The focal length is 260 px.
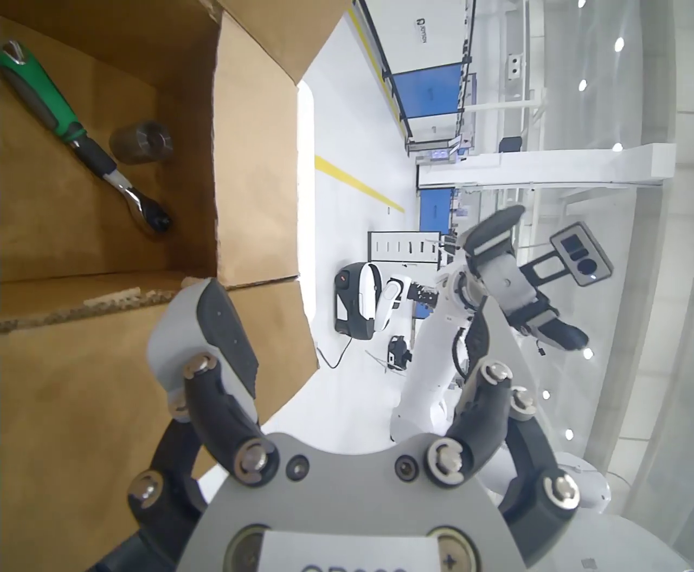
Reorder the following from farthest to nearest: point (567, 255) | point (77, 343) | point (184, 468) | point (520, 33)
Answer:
point (520, 33), point (567, 255), point (77, 343), point (184, 468)

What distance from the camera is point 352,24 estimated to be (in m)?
2.33

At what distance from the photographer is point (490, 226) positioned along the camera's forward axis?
23.0cm

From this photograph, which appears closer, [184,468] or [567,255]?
[184,468]

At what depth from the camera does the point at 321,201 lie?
6.869 ft

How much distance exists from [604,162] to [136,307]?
7120 mm

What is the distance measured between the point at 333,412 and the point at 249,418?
2.78 meters

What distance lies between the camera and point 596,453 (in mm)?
5308

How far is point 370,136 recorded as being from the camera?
3118 mm

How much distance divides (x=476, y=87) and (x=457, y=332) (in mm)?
6855

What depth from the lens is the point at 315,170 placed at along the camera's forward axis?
6.442 feet

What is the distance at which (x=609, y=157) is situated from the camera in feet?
14.95

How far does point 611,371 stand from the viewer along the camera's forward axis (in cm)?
503.3

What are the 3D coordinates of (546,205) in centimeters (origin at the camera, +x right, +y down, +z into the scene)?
(481.0, -201.3, 631.5)

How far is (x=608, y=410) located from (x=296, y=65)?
785.0 cm

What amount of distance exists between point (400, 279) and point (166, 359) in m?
2.34

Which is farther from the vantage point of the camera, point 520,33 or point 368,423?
point 520,33

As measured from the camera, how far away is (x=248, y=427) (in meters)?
0.07

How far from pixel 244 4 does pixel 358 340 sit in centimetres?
309.5

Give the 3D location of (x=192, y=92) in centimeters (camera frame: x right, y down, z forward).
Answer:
(-19.9, -23.6, 30.0)

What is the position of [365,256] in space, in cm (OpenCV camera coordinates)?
(14.5, -36.9, 326.7)

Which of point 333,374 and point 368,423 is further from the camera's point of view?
point 368,423

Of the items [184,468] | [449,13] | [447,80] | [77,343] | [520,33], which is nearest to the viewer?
[184,468]
